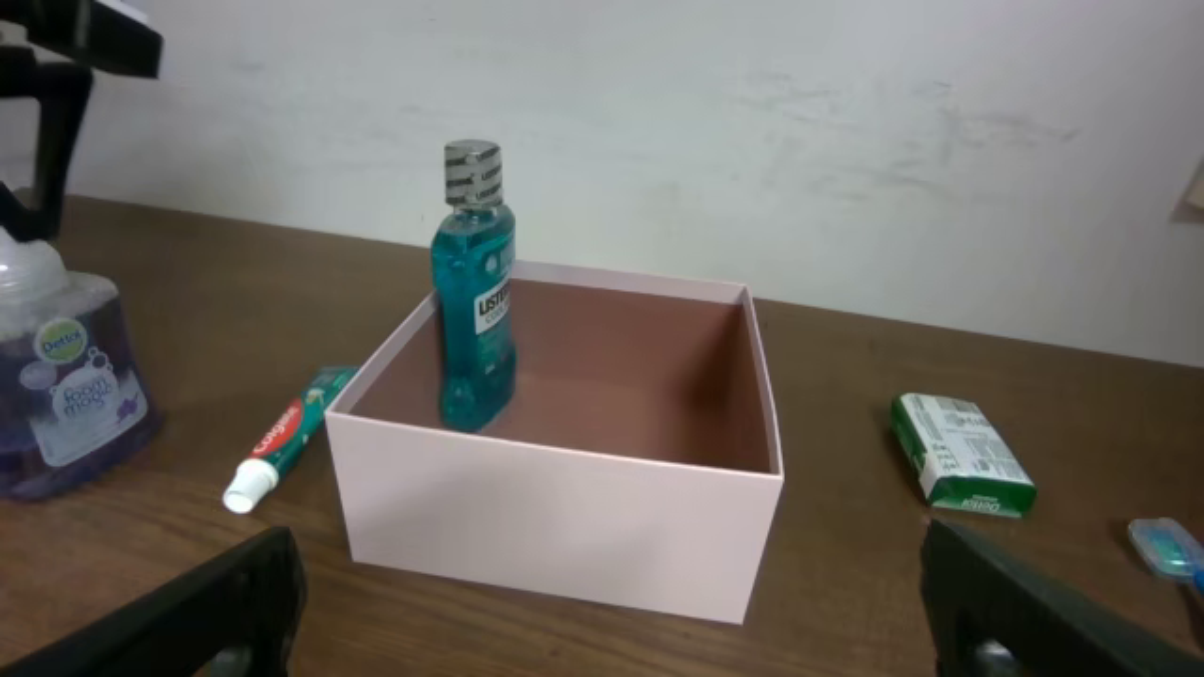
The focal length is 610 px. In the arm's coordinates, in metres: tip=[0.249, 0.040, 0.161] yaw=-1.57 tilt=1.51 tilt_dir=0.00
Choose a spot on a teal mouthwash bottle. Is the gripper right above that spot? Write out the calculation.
Teal mouthwash bottle: at (475, 237)
Going straight down, the gripper lands: below the picture
Offset right in the picture ≈ -0.066 m
Offset up in the picture ≈ 0.251 m
Picture right, in the arm's axes = (cos(yaw), sin(yaw)) = (cos(-1.57), sin(-1.57)) = (0.001, -1.000)
Picture up, in the arm's axes = (-sin(yaw), cos(yaw)) = (1.000, 0.001)
Move = offset right · picture right + offset up · picture up = -0.066 · (0.001, -1.000) + 0.251 · (1.000, 0.001) = (0.251, 0.066) m
Goal = tip + move = (0.249, 0.040) + (0.251, 0.066) = (0.500, 0.106) m
Length of the move = √(0.251² + 0.066²) = 0.260 m
Lined up (within 0.02 m)? 0.260 ≥ 0.02, so no
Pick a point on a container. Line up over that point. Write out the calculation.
Container: at (604, 499)
Going straight down, the gripper lands: below the picture
Offset right in the picture ≈ 0.009 m
Offset up in the picture ≈ 0.124 m
Picture right, in the arm's axes = (cos(yaw), sin(yaw)) = (cos(-1.57), sin(-1.57)) = (0.001, -1.000)
Picture up, in the arm's axes = (-sin(yaw), cos(yaw)) = (1.000, 0.001)
Move = offset right · picture right + offset up · picture up = 0.009 · (0.001, -1.000) + 0.124 · (1.000, 0.001) = (0.124, -0.009) m
Goal = tip + move = (0.249, 0.040) + (0.124, -0.009) = (0.373, 0.031) m
Length of the move = √(0.124² + (-0.009)²) = 0.124 m
Lined up before moving (within 0.02 m)? 0.124 ≥ 0.02, so no
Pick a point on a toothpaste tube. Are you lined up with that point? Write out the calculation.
Toothpaste tube: at (273, 457)
Going straight down, the gripper lands: below the picture
Offset right in the picture ≈ -0.171 m
Offset up in the picture ≈ 0.197 m
Picture right, in the arm's axes = (cos(yaw), sin(yaw)) = (cos(-1.57), sin(-1.57)) = (0.001, -1.000)
Picture up, in the arm's axes = (-sin(yaw), cos(yaw)) = (1.000, 0.001)
Move = offset right · picture right + offset up · picture up = -0.171 · (0.001, -1.000) + 0.197 · (1.000, 0.001) = (0.197, 0.171) m
Goal = tip + move = (0.249, 0.040) + (0.197, 0.171) = (0.446, 0.211) m
Length of the move = √(0.197² + 0.171²) = 0.261 m
Lined up (within 0.02 m)? 0.261 ≥ 0.02, so no
